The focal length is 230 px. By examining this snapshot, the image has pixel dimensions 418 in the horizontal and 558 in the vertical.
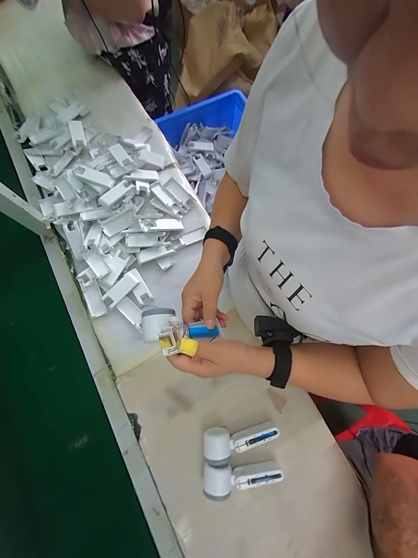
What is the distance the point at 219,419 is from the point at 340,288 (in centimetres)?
46.4

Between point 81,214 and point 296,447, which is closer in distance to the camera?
point 296,447

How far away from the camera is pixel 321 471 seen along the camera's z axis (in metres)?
0.52

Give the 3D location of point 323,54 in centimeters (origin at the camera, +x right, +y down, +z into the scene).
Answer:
(9.6, -19.0, 19.3)

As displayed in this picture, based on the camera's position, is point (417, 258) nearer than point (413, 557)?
Yes

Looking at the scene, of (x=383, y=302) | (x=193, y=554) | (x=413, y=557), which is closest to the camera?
(x=383, y=302)

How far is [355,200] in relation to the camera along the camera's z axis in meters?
0.19

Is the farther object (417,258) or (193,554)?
(193,554)

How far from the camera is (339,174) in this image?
196 mm

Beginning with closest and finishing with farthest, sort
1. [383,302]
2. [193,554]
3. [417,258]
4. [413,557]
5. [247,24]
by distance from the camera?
[417,258]
[383,302]
[413,557]
[193,554]
[247,24]

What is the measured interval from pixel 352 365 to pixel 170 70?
1.21 meters

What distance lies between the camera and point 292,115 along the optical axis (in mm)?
221

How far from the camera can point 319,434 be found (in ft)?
1.75

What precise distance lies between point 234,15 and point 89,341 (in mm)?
1698

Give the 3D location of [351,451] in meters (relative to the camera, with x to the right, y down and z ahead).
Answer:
(0.428, 0.520, 0.689)

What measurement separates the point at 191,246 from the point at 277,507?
647 millimetres

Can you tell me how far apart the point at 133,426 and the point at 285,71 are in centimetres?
67.2

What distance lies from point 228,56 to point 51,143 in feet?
3.63

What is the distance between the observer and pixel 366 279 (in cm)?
20.2

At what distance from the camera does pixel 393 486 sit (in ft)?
1.39

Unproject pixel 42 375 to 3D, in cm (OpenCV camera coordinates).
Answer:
(-39.9, 23.2, 54.9)

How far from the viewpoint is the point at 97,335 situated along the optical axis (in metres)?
0.57

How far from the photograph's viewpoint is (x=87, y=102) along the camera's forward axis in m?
0.72
